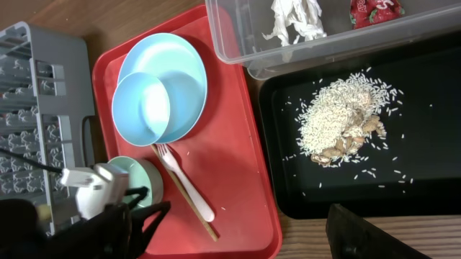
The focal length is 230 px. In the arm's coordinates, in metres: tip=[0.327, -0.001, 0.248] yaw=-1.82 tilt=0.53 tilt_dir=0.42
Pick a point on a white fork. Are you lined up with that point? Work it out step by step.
White fork: pixel (170, 162)
Going straight down, the gripper lands at: (290, 150)
Offset right in the image ≈ -0.200 m
Offset up in the image ≈ -0.029 m
Image right, in the arm's axes = (cos(yaw), sin(yaw)) = (cos(-1.82), sin(-1.82)) = (-0.247, -0.969)
Image up, in the arm's axes = (-sin(yaw), cos(yaw)) = (0.969, -0.247)
Move = offset right × image right + offset up × image up = -0.200 × (-0.247, -0.969) + (-0.029) × (0.969, -0.247) = (0.021, 0.201) m
Goal = tip + move = (0.327, -0.001) + (0.021, 0.201) = (0.348, 0.200) m
Length of the move = √(0.021² + 0.201²) = 0.202 m
Lined up (within 0.02 m)? 0.202 ≥ 0.02, so no
